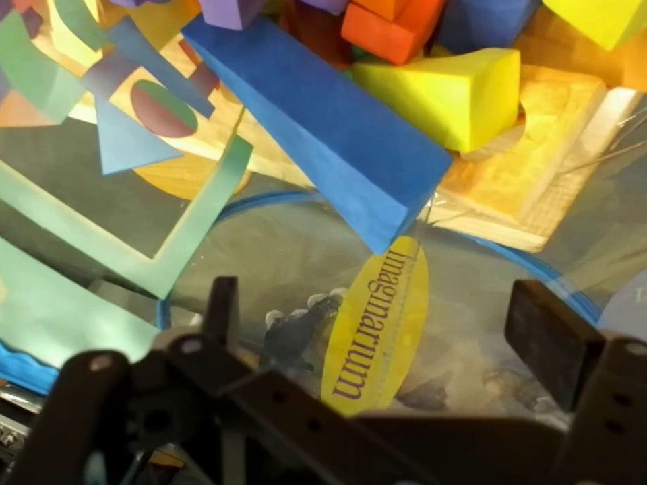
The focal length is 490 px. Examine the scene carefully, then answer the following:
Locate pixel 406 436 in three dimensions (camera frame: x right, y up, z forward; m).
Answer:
(0.015, -0.035, 0.090)

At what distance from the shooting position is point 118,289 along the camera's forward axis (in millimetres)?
223

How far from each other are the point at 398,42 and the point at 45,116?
6.53 inches

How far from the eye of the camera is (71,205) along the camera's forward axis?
0.22m

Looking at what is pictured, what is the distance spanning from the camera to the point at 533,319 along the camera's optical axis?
151 mm

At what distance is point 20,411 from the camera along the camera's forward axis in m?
1.86

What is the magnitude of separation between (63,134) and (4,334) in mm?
91

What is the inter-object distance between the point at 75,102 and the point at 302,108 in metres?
0.11

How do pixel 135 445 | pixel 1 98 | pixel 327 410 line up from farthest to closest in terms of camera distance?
1. pixel 1 98
2. pixel 135 445
3. pixel 327 410

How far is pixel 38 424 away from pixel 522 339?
0.13m

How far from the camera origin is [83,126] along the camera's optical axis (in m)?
0.22

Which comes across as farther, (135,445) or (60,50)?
(60,50)

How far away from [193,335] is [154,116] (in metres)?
0.17

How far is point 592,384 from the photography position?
100 mm

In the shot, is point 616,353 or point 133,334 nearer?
point 616,353

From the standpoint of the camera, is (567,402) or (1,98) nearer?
(567,402)

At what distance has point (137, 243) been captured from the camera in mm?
234

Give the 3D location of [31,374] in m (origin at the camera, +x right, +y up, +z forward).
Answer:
(-0.121, -0.055, 0.196)

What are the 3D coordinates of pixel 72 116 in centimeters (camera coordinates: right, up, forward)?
(-11.6, 5.8, 22.0)

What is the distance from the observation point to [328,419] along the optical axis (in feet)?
0.28

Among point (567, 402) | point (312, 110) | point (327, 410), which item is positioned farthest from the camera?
point (312, 110)

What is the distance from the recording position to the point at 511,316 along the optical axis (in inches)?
6.50

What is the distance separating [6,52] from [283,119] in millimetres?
123
